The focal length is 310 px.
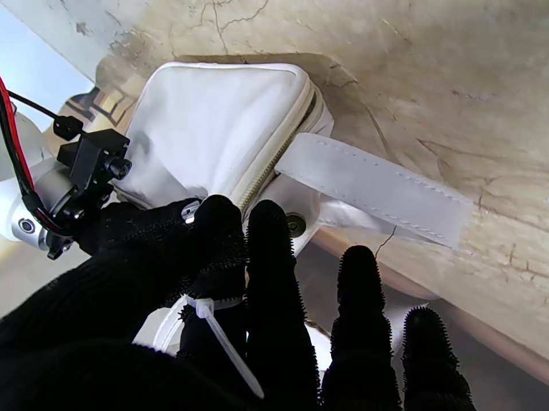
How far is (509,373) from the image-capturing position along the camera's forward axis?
0.434 meters

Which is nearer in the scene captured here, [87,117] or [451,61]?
[451,61]

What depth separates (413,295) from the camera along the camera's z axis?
53.1 centimetres

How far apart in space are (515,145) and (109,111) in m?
1.050

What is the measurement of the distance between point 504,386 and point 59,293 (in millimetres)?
580

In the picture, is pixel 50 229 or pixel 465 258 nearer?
pixel 50 229

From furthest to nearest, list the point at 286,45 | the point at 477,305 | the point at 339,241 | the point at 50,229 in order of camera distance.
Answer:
the point at 339,241 → the point at 477,305 → the point at 50,229 → the point at 286,45

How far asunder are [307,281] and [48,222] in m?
0.443

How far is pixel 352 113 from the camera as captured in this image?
213 millimetres

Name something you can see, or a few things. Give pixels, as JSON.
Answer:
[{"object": "white strap", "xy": [372, 188]}]

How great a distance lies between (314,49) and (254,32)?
4.8 cm

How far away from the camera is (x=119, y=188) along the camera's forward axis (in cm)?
28.3

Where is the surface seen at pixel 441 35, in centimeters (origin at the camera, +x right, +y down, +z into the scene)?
(6.7, -6.9, 12.4)

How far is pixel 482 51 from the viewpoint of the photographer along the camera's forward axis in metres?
0.118

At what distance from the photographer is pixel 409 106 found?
0.561ft

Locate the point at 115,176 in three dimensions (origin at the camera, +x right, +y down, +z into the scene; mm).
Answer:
(-131, -24, 265)

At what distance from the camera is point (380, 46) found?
0.491ft

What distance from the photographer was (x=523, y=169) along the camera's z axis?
15.5cm
